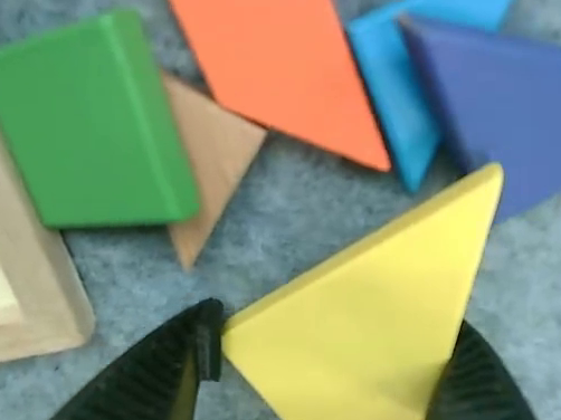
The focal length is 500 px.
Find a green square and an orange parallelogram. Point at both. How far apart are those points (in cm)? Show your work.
Green square: at (75, 93), depth ≈ 8.7 cm
Orange parallelogram: at (258, 20), depth ≈ 8.7 cm
Gap across the image ≈ 3.4 cm
Depth gap = 8.7 − 8.7 = 0.0 cm
Straight-line distance = √(gap across the image² + depth gap²) = √(3.4² + 0.0²) = 3.4 cm
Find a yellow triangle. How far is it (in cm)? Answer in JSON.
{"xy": [345, 349], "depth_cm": 10.7}
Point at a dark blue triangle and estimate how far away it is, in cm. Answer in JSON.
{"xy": [519, 103], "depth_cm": 8.6}
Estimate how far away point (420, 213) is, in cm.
9.3
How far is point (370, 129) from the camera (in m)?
0.093
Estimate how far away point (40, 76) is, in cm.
8.8
